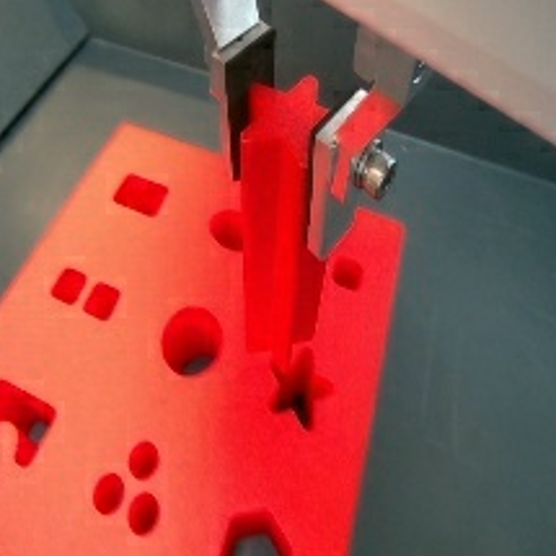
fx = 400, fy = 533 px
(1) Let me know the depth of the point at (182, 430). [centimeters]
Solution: Close to 21.5 centimeters.
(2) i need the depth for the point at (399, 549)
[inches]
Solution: Its depth is about 9.5 inches.
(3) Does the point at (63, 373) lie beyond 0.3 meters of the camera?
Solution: No.
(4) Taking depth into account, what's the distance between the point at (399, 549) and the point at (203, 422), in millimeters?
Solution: Best guess: 131 millimeters.
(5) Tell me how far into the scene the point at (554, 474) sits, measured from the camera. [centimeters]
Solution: Somewhere near 26.5 centimeters.
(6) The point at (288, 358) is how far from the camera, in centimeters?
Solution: It's roughly 18.1 centimeters from the lens.
